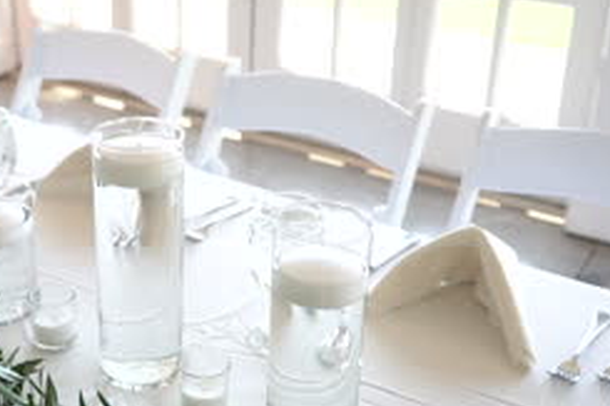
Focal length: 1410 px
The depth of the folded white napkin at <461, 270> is 149.6 centimeters.
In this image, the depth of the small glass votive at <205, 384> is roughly 127.2 centimeters.
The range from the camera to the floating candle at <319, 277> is 117.2 centimeters.
